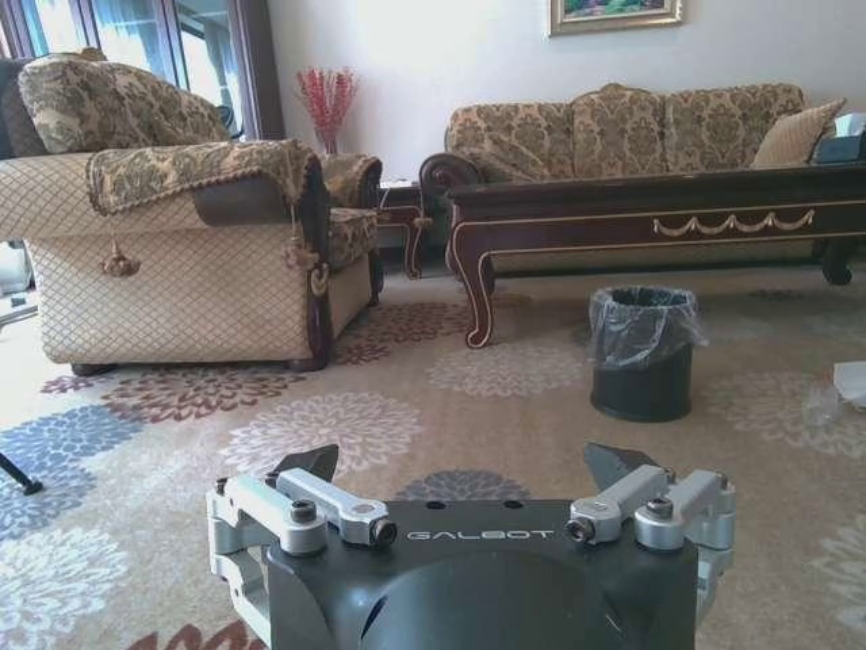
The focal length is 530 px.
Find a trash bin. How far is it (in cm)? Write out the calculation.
Pixel: (644, 325)
Opposite edges: (590, 354), (690, 354)
Size in pixels = 690 − 590 = 100 px
Real size ≈ 20.7 cm
Distance from the camera = focal length × real size / size in pixels = 530 × 20.7 / 100 = 109.7 cm
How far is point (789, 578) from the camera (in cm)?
70.9
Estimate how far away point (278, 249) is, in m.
1.491
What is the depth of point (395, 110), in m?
3.530
